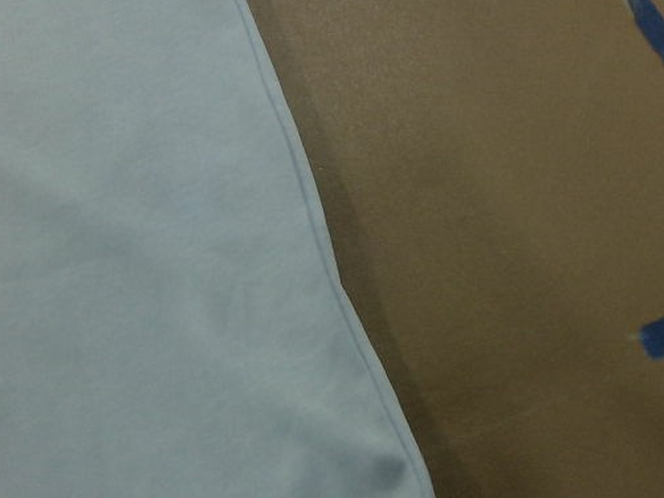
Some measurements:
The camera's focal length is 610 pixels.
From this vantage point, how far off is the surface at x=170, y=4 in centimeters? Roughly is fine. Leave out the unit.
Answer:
23
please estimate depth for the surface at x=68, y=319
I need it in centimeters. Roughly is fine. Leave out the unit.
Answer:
19
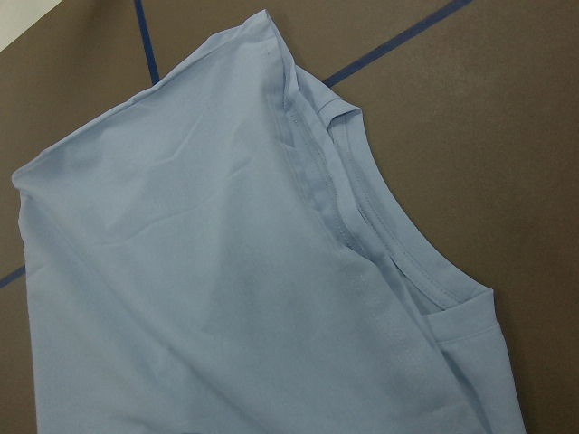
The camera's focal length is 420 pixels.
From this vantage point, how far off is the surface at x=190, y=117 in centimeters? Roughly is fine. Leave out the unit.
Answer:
40
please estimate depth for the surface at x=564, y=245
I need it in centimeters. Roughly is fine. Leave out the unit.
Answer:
24
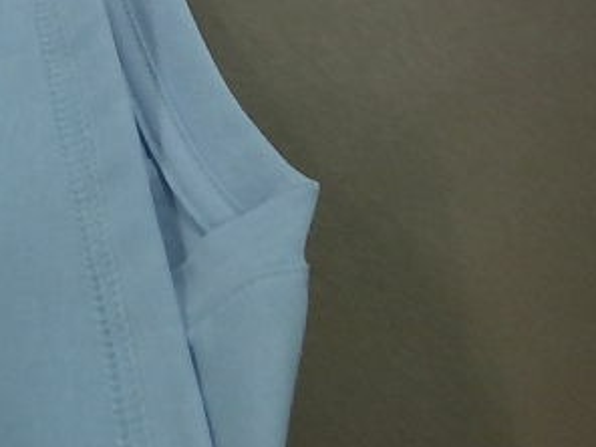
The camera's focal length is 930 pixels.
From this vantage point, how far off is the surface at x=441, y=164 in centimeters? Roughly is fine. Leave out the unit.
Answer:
25
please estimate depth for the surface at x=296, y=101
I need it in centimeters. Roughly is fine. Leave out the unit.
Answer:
25
